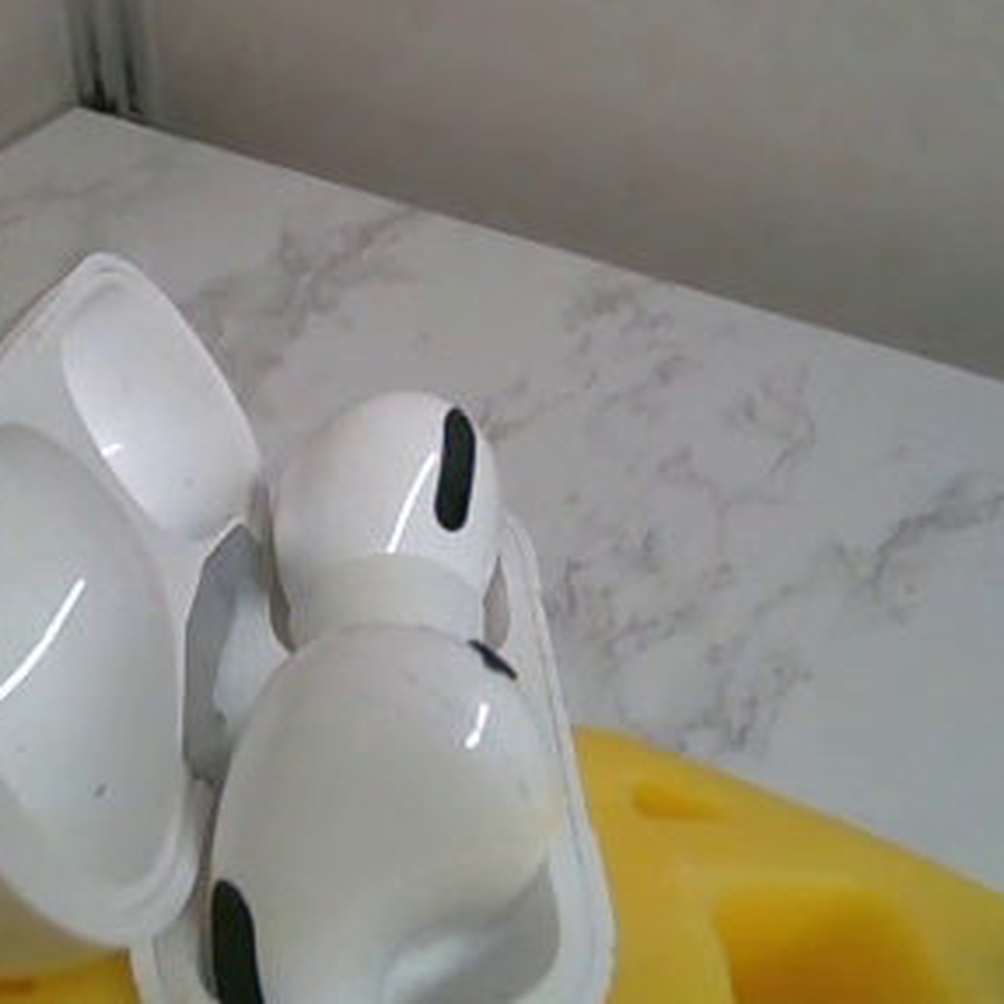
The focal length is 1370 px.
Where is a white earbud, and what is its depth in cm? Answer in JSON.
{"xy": [386, 823], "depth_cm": 5.9}
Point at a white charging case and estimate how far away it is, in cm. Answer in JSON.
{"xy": [5, 666], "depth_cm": 5.8}
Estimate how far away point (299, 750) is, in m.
0.06
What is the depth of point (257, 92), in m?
0.83
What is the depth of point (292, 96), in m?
0.81
